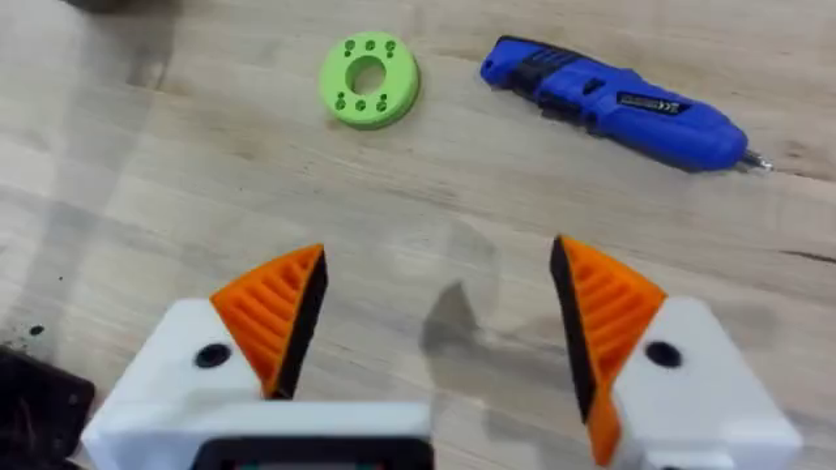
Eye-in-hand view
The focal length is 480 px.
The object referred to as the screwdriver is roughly 23.3cm long.
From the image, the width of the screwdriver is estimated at 5.1cm.
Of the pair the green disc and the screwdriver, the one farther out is the green disc.
